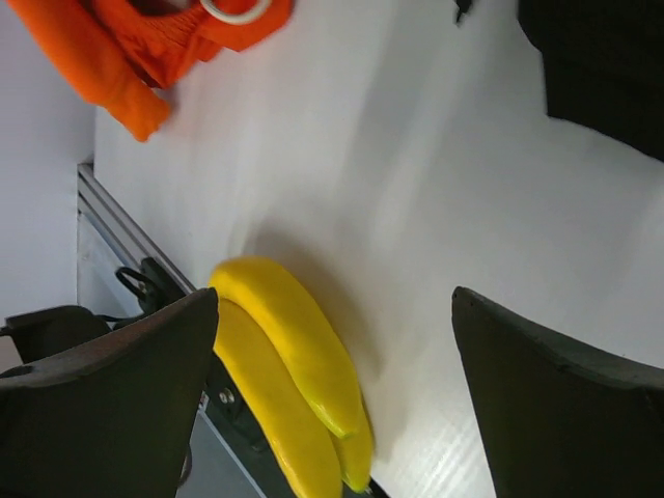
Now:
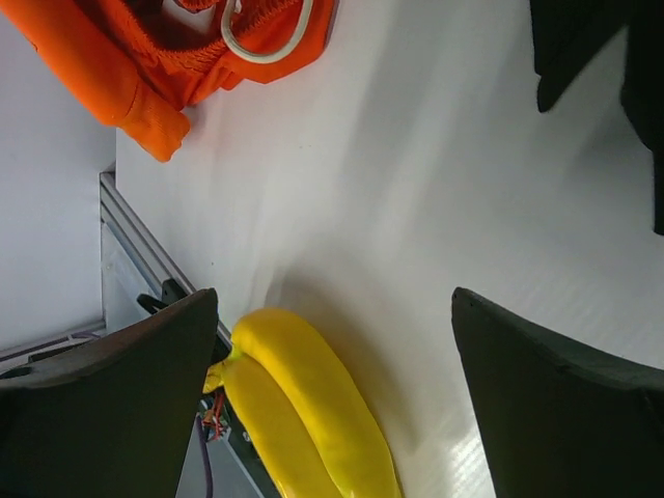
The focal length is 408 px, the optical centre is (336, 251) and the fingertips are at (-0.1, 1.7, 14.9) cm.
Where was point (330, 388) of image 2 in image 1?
[299, 313]
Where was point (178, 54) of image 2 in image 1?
[161, 19]
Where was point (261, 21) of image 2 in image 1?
out of view
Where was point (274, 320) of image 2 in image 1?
[248, 264]
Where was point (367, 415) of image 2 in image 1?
[335, 339]
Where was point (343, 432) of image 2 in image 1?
[312, 348]
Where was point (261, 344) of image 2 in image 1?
[235, 282]
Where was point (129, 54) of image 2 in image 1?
[116, 40]
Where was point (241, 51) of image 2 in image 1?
[217, 12]
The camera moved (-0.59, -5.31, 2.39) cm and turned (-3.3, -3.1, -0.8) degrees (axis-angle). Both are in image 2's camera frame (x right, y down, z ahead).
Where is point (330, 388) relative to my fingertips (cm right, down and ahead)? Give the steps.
Match in image 1: (299, 313)
Lens distortion: small
Corrected for the turn = (299, 313) rotated by (3.3, 3.1, 0.8) degrees = (321, 289)
Disparity in y = 289 − 388 = -99 px
Pixels from centre = 289 − 251 = 38 px
Depth = (focal length × move down − pixels from centre × move ahead) / disparity = (408 × (-5.31) − 38 × 2.39) / (-99) = (-2166.48 − 90.82) / (-99) = -2257.3 / (-99) = 22.8 cm
Right of the camera = (x − centre x) × depth / focal length = (330 − 336) × 22.8 / 408 = -0.3 cm
Down from the camera = (y − centre y) × depth / focal length = (388 − 251) × 22.8 / 408 = 7.7 cm
Offset = (right, down, depth) − fingertips = (-0.3, 7.7, 22.8) − (-0.1, 1.7, 14.9) = (-0.2, 6.0, 7.9) cm
Between the fingers? no
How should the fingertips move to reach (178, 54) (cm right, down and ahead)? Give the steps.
Match in image 1: (161, 19)
Lens distortion: small
Corrected for the turn = (161, 19) rotated by (3.3, 3.1, 0.8) degrees = (184, -10)
Disparity in y = -10 − 54 = -64 px
Pixels from centre = -10 − 251 = -261 px
Depth = (focal length × move down − pixels from centre × move ahead) / disparity = (408 × (-5.31) − (-261) × 2.39) / (-64) = (-2166.48 − (-623.79)) / (-64) = -1542.69 / (-64) = 24.1 cm
Right of the camera ≈ -9.5 cm
Down from the camera ≈ -11.9 cm
Offset = (right, down, depth) − fingertips = (-9.5, -11.9, 24.1) − (-0.1, 1.7, 14.9) = (-9.4, -13.6, 9.2) cm
Between the fingers? no
